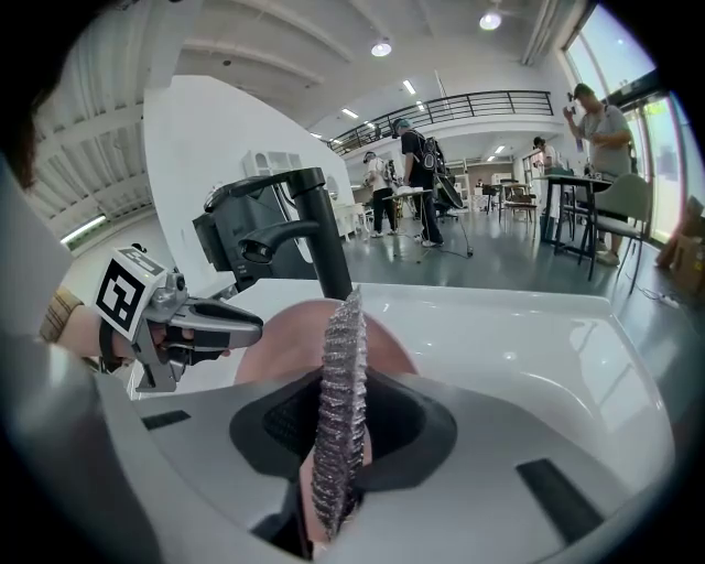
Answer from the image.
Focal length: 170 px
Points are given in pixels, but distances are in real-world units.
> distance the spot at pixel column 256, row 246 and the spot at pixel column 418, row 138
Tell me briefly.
It's about 214.5 centimetres.
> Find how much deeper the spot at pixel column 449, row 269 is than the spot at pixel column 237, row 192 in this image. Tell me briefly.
116.5 centimetres.
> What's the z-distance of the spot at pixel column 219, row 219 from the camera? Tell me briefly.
103.9 centimetres, roughly.
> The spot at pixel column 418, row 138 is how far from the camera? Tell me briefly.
136.4 centimetres, roughly.
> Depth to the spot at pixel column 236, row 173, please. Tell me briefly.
Roughly 179.5 centimetres from the viewpoint.
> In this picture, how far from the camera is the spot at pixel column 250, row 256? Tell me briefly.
Estimated at 12.2 centimetres.
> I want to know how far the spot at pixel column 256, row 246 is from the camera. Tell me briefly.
12.0 centimetres or so.
